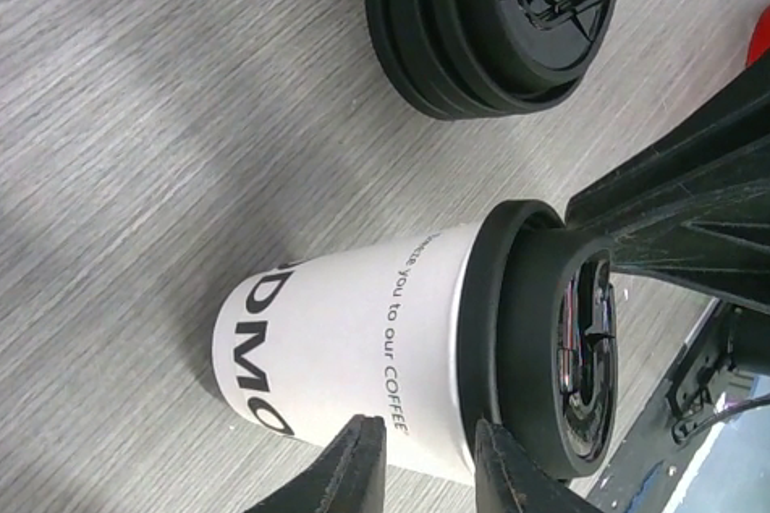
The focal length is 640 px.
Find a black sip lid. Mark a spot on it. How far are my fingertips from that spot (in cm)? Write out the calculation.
Where the fingertips would meet: at (427, 427), depth ~ 14.9 cm
Black sip lid: at (478, 38), depth ~ 22.8 cm
Ahead = object depth - fingertip depth = 22.8 - 14.9 = 7.9 cm
Right of the fingertips ~ 1.7 cm
Down from the fingertips ~ -13.1 cm
Total distance = sqrt(ahead**2 + right**2 + down**2) = sqrt(7.9**2 + 1.7**2 + (-13.1)**2) = 15.4 cm
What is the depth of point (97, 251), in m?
0.207
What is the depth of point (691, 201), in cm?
17.7
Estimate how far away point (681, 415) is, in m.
0.507
